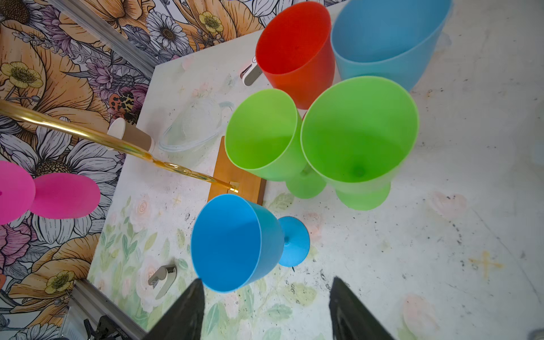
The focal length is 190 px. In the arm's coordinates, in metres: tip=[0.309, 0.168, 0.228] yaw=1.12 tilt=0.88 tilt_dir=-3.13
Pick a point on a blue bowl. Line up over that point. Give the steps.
Blue bowl: at (386, 33)
Spot straight below the gripper: (335, 257)
Gap right in the picture ≈ 0.092 m
Gap up in the picture ≈ 0.216 m
Picture right, in the arm's axes = (cos(yaw), sin(yaw)) = (cos(1.12), sin(1.12)) = (0.436, 0.900)
Picture up, in the arm's axes = (-sin(yaw), cos(yaw)) = (-0.900, 0.436)
Move = gap right * picture right + gap up * picture up = 0.092 * (0.436, 0.900) + 0.216 * (-0.900, 0.436) = (-0.154, 0.177) m
Target = tip + move = (0.309, 0.168) + (-0.154, 0.177) = (0.155, 0.345) m
Distance to move = sqrt((-0.154)^2 + 0.177^2) = 0.235 m
Lined up before moving (within 0.02 m)? 0.235 >= 0.02, so no
